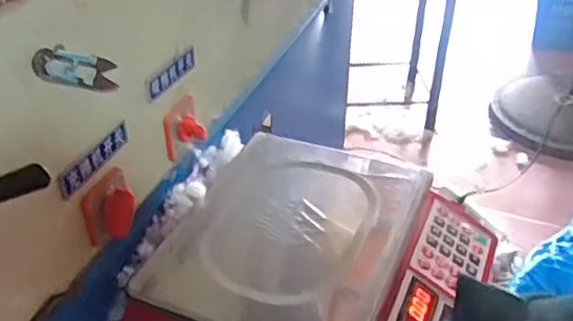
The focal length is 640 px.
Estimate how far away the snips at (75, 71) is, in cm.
55.0
